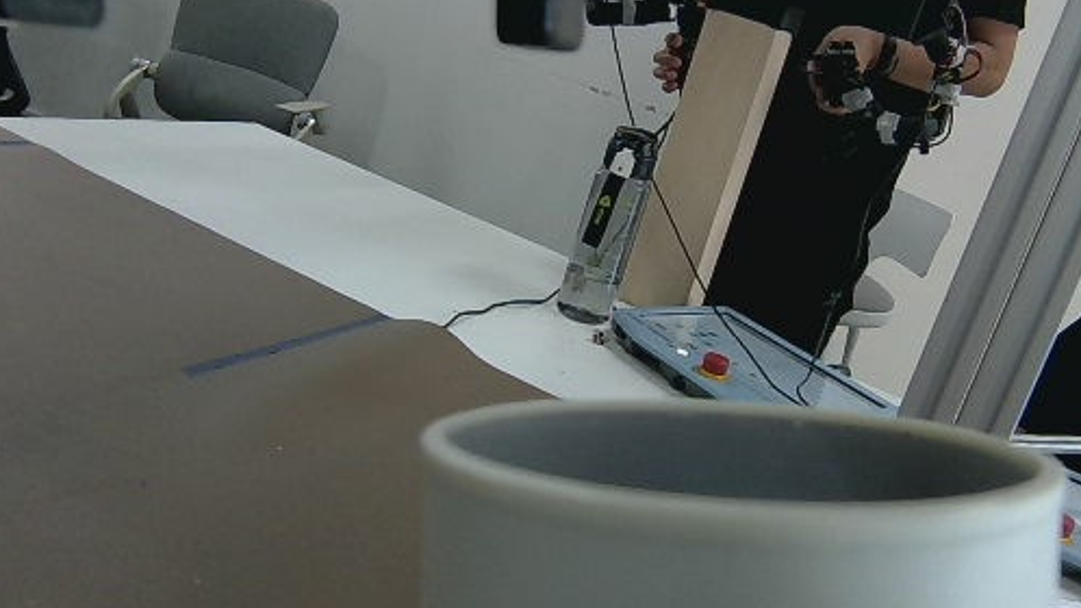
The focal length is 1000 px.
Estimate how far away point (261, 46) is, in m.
2.693
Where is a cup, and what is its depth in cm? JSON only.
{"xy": [684, 593], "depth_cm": 11.2}
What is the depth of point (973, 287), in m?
0.558
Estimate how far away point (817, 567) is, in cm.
11.4
